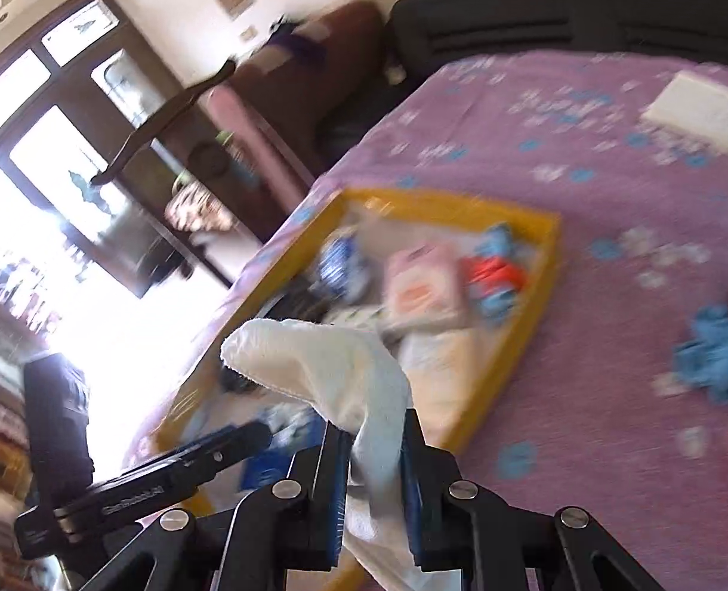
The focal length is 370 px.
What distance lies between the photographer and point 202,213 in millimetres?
2079

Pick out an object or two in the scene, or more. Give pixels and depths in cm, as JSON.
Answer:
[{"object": "white cloth", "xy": [324, 365], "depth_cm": 11.0}]

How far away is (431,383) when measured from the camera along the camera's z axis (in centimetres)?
21.8

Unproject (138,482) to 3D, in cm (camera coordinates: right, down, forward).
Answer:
(-10.4, 8.3, 12.9)

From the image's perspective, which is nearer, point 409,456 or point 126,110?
point 409,456

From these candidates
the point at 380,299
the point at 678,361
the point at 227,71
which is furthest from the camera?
the point at 227,71

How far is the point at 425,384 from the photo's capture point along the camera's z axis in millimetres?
219

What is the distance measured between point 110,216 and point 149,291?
736 millimetres

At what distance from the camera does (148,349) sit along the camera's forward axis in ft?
6.925

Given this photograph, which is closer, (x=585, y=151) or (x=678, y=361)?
(x=678, y=361)

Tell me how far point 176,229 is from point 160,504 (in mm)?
759

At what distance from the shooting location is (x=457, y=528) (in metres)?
0.065

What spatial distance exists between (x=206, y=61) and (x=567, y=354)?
3.161m

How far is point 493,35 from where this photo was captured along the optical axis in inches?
43.31

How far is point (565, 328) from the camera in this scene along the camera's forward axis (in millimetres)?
219

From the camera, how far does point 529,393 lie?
0.206 m

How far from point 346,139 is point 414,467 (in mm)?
1373

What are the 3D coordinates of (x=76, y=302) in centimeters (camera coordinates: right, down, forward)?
(-311.2, 0.8, 307.2)
